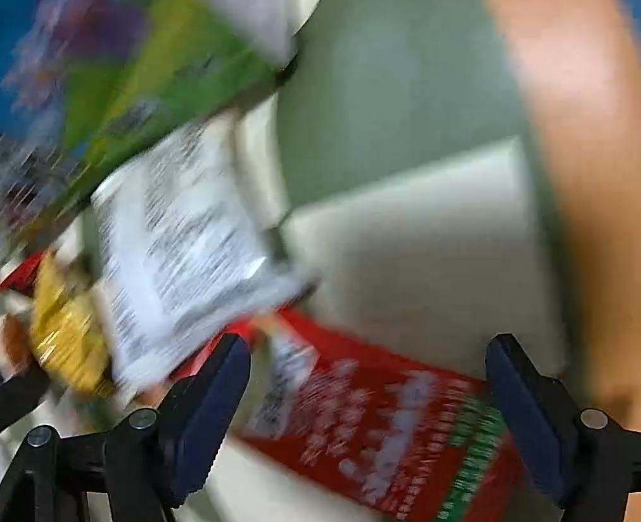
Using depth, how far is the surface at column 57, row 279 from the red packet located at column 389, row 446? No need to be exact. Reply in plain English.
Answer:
The actual distance between the surface at column 57, row 279 and the red packet located at column 389, row 446 is close to 181 millimetres.
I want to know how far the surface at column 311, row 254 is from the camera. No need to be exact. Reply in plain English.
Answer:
In this image, the depth of the surface at column 311, row 254 is roughly 119 millimetres.
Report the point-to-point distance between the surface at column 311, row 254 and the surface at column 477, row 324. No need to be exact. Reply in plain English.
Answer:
The actual distance between the surface at column 311, row 254 and the surface at column 477, row 324 is close to 52 millimetres.
